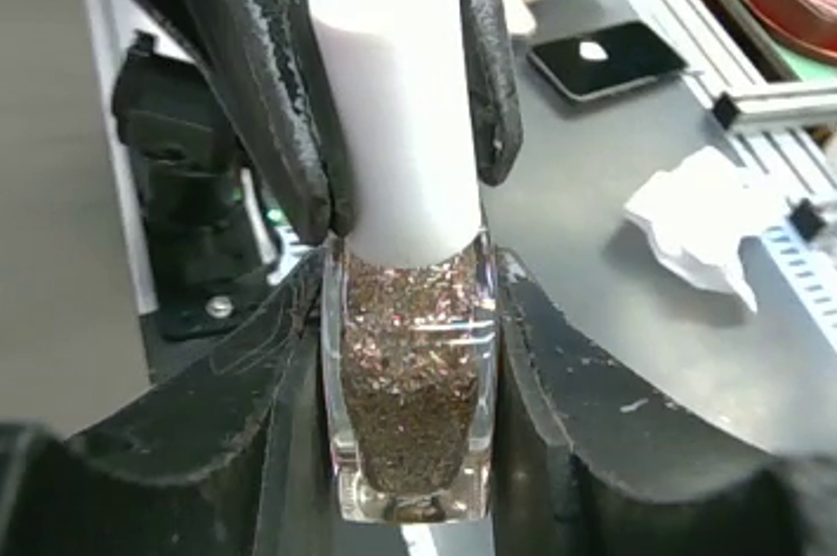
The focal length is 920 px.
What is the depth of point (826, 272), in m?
0.714
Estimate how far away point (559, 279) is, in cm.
64.6
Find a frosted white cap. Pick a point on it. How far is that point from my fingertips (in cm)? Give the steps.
Where the fingertips would meet: pixel (411, 271), depth ≈ 14.9 cm
Frosted white cap: pixel (385, 20), depth ≈ 8.8 cm
Ahead = object depth − fingertip depth = 8.8 − 14.9 = -6.1 cm
Right of the fingertips ≈ -0.3 cm
Down from the fingertips ≈ -3.2 cm
Total distance = √(ahead² + right² + down²) = √((-6.1)² + (-0.3)² + (-3.2)²) = 6.9 cm
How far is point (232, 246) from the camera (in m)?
0.588
